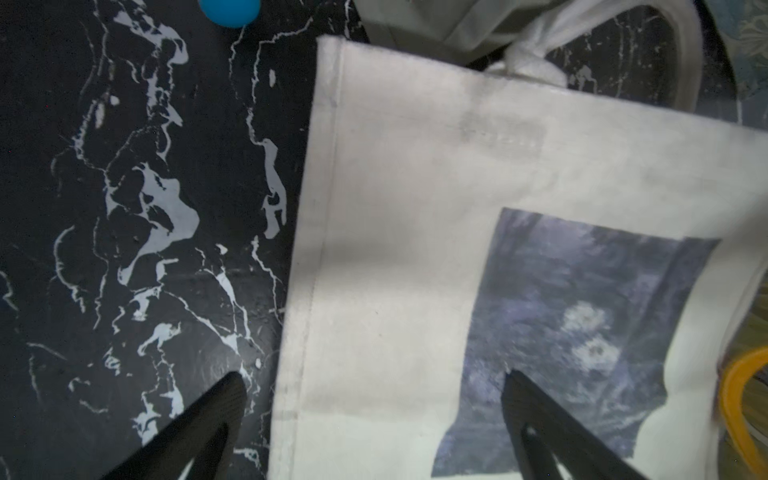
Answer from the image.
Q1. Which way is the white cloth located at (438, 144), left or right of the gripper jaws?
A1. right

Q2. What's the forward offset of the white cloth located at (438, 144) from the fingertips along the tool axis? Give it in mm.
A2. approx. 77 mm

